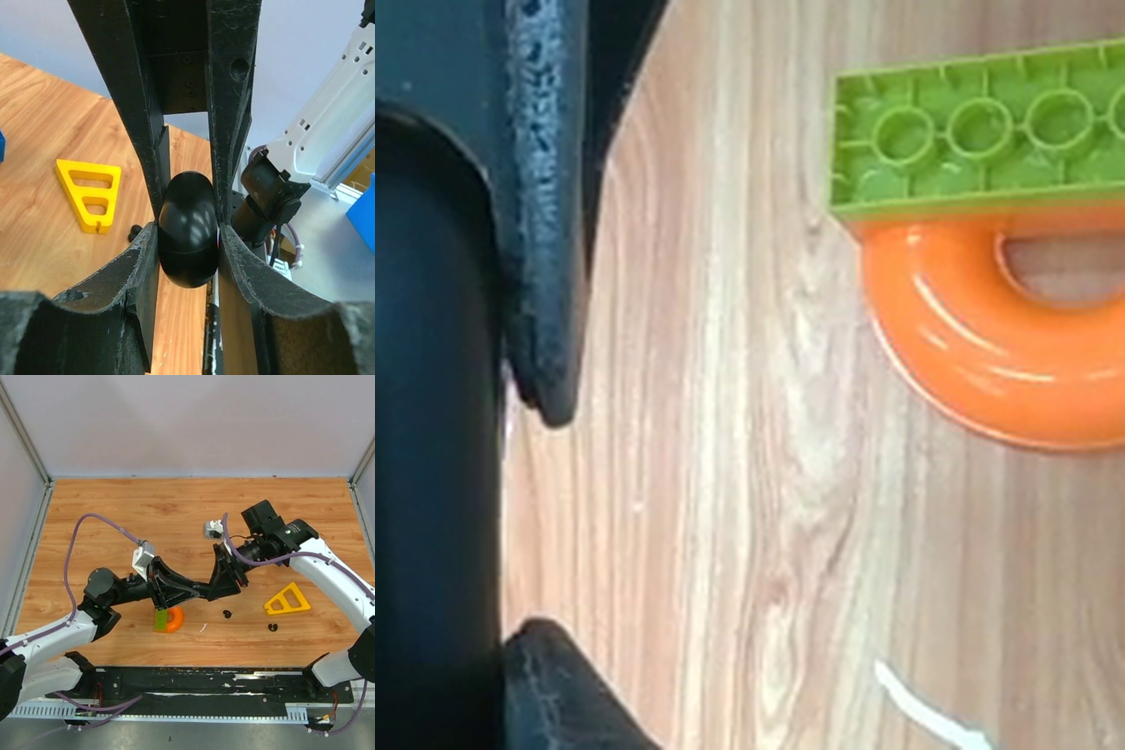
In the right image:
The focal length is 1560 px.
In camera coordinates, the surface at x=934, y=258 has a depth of 362 mm.
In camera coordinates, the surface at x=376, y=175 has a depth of 118 mm.
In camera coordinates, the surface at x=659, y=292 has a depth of 398 mm.
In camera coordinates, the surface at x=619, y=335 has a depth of 399 mm.
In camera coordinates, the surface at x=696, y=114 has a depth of 408 mm.
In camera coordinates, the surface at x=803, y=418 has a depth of 378 mm.
